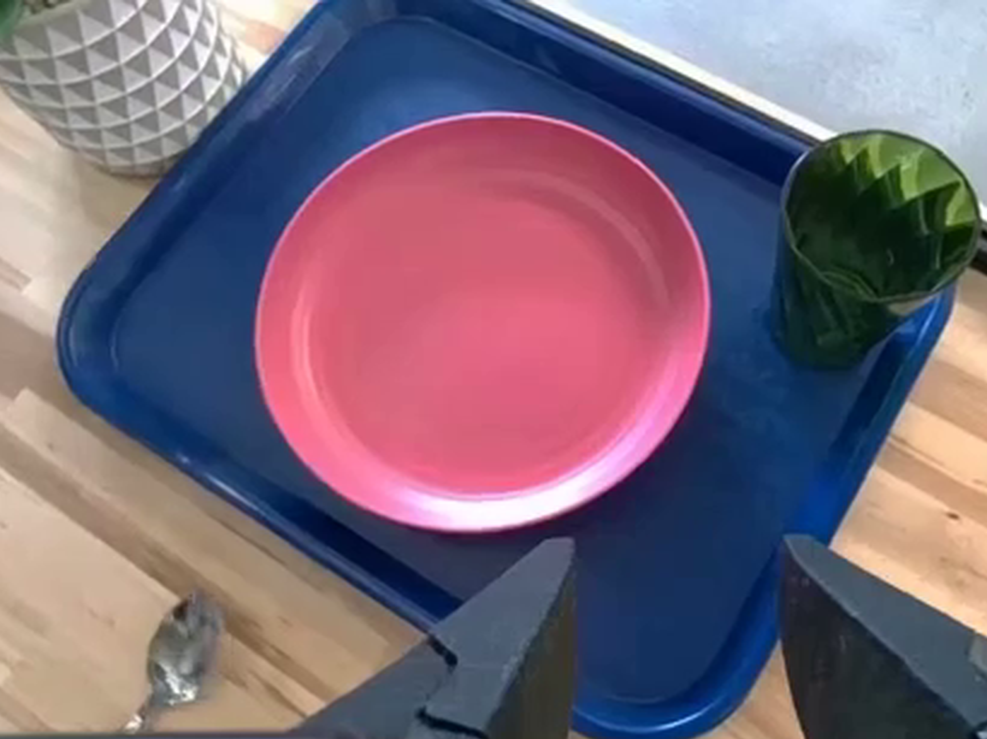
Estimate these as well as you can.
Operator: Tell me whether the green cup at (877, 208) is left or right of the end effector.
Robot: right
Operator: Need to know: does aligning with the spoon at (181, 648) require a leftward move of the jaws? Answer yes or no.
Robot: yes
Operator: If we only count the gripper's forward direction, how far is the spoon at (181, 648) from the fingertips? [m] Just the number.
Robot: 0.257
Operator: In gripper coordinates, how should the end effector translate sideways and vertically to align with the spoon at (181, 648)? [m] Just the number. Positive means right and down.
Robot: [-0.244, 0.200]
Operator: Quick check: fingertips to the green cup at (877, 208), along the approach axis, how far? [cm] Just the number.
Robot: 31.9
